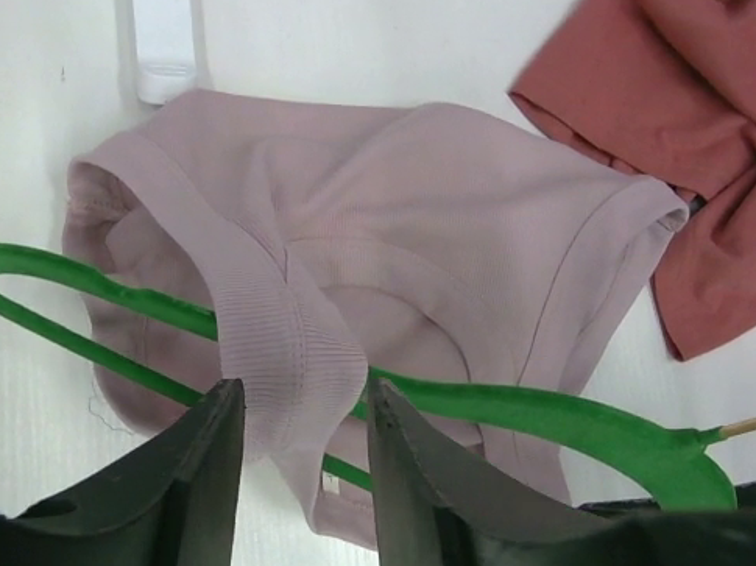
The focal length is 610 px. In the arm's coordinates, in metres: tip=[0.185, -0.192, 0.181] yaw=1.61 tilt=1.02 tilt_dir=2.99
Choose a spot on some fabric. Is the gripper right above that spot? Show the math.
Fabric: at (432, 242)
Spot straight below the gripper: (267, 394)
Offset right in the picture ≈ 0.107 m
Offset up in the picture ≈ 0.076 m
Picture right, in the arm's axes = (cos(yaw), sin(yaw)) = (cos(1.61), sin(1.61)) = (-0.039, 0.999)
Picture up, in the arm's axes = (-sin(yaw), cos(yaw)) = (-0.999, -0.039)
Move = offset right × picture right + offset up × picture up = 0.107 × (-0.039, 0.999) + 0.076 × (-0.999, -0.039) = (-0.080, 0.104) m
Goal = tip + move = (0.185, -0.192) + (-0.080, 0.104) = (0.105, -0.088) m
Distance to move = √((-0.080)² + 0.104²) = 0.131 m
Lined up (within 0.02 m)? 0.131 ≥ 0.02, so no
